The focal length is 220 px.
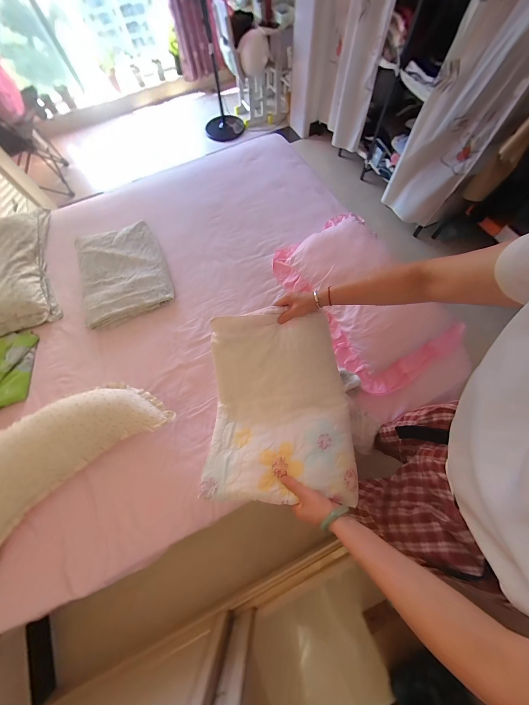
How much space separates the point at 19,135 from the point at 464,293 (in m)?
2.766

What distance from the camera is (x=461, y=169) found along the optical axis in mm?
1226

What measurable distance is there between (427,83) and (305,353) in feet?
5.676

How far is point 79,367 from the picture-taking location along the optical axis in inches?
36.01

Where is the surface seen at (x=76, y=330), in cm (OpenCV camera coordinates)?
(-83.2, -9.8, 98.9)

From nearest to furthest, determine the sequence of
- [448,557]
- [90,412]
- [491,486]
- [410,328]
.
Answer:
1. [491,486]
2. [448,557]
3. [90,412]
4. [410,328]

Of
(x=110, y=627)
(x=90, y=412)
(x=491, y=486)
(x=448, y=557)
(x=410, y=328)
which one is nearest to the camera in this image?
(x=491, y=486)

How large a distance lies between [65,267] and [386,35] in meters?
2.060

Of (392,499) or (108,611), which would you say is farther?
(108,611)

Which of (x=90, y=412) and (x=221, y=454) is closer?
(x=221, y=454)

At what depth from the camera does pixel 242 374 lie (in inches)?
23.07

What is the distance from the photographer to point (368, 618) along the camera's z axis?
0.932m

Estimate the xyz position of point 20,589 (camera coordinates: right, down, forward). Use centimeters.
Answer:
(-75.7, 73.6, 69.4)

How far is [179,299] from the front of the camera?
1022mm

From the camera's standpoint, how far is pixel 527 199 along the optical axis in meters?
1.216

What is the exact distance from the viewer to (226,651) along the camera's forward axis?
74.6 cm

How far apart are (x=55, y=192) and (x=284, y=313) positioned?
2580 mm

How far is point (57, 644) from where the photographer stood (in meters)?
0.948

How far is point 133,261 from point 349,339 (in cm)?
103.0

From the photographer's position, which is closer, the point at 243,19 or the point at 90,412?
the point at 90,412

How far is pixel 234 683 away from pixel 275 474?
773mm

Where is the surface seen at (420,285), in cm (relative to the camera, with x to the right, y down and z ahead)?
(28.1, -12.0, 40.4)

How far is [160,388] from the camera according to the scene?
871 mm
